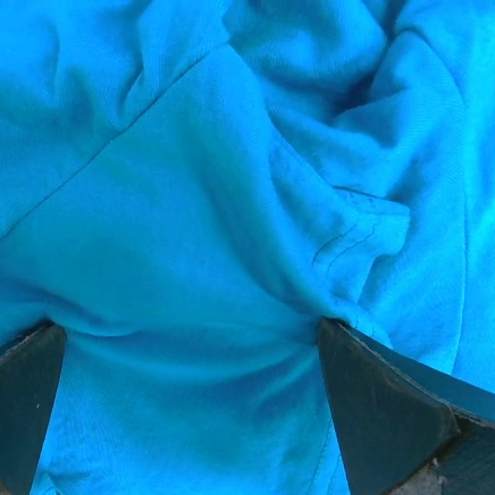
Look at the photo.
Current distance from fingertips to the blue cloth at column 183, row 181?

I estimate 50 mm.

